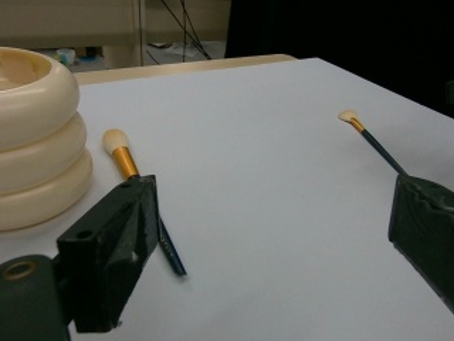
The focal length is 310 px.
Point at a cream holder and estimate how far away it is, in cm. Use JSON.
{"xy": [20, 155], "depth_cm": 18.5}
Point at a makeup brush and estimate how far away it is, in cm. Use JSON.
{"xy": [348, 117], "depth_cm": 45.5}
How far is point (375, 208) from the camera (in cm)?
30.3
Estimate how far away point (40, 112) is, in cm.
18.3
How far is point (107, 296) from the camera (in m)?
0.068
